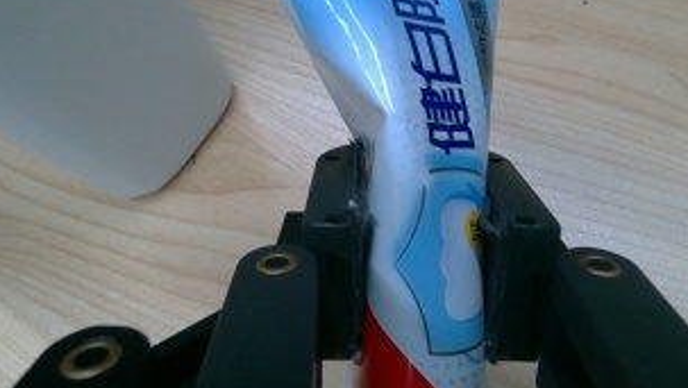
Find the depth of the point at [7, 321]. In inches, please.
7.4 in
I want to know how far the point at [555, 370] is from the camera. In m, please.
0.074 m
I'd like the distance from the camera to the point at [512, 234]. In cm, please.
7.6 cm
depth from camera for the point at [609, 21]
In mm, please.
193 mm
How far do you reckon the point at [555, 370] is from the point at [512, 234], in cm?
2.1 cm
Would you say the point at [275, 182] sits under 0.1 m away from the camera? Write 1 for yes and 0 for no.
0
